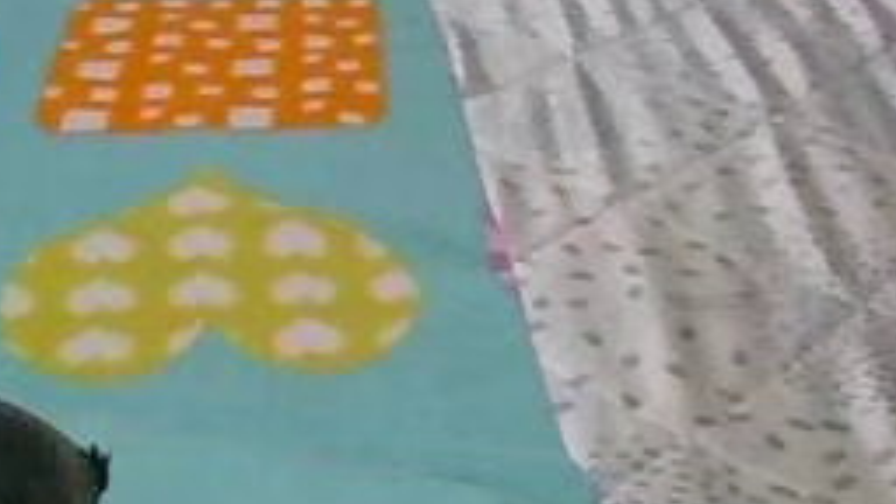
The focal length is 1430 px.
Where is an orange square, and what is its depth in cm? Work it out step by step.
Position in the image: (148, 61)
Edge pixels: (49, 66), (382, 59)
Size in the image = sqrt((382 - 49)^2 + (66 - 59)^2) = 333 px
Real size ≈ 13.9 cm
Depth = focal length * real size / size in the image = 1430 * 13.9 / 333 = 59.7 cm
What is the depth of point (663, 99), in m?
0.601
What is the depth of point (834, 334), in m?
0.462
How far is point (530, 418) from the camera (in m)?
0.412
